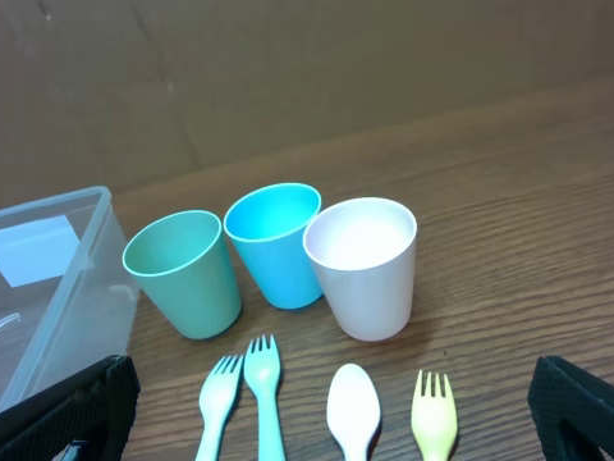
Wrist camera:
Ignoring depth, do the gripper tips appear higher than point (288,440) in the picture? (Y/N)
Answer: Y
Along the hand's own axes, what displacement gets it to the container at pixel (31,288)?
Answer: Left: 293 mm / down: 150 mm / forward: 268 mm
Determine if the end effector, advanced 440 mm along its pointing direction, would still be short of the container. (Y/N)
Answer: N
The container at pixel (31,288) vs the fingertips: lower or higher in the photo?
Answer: Higher
